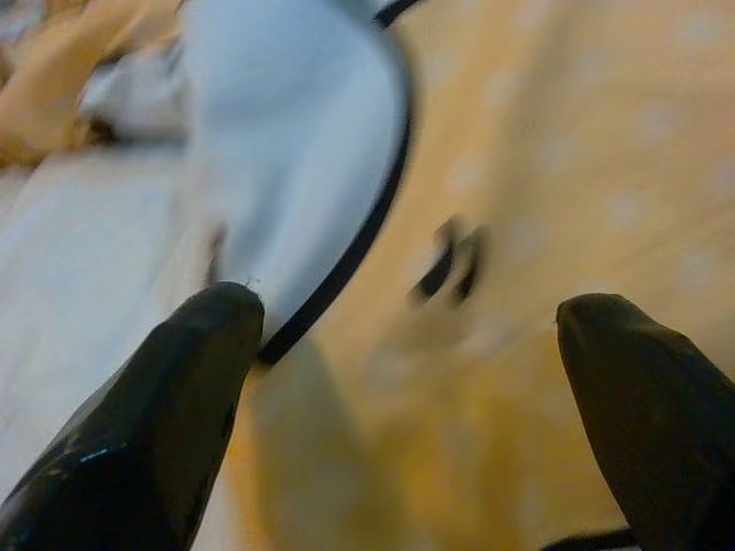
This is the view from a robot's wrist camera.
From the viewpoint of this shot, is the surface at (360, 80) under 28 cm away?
Yes.

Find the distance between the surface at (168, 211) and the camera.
19.4 cm.

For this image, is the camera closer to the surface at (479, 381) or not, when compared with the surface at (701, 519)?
No.

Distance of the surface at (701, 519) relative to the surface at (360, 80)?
12.5 cm.

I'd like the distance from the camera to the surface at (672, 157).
11.9 cm.

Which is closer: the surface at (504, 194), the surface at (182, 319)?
The surface at (182, 319).

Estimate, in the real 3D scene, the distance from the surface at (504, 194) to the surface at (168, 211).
14.0 cm.

